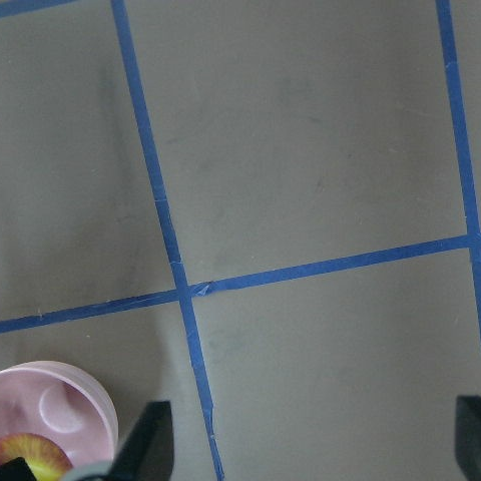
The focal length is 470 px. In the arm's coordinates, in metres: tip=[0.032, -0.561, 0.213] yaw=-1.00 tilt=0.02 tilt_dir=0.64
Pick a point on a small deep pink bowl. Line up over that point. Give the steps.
Small deep pink bowl: at (50, 400)
Going straight down, the gripper lands at: (294, 291)
Offset right in the image ~ -0.205 m
Offset up in the image ~ -0.090 m
Image right, in the arm's axes = (cos(yaw), sin(yaw)) = (cos(-1.00), sin(-1.00)) = (0.540, -0.841)
Image up, in the arm's axes = (-sin(yaw), cos(yaw)) = (0.841, 0.540)
Move = offset right * image right + offset up * image up = -0.205 * (0.540, -0.841) + (-0.090) * (0.841, 0.540) = (-0.186, 0.124) m
Goal = tip + move = (0.032, -0.561) + (-0.186, 0.124) = (-0.154, -0.437) m
Distance to move = sqrt((-0.186)**2 + 0.124**2) = 0.224 m
Lined up before the move (within 0.02 m)? 0.224 >= 0.02, so no
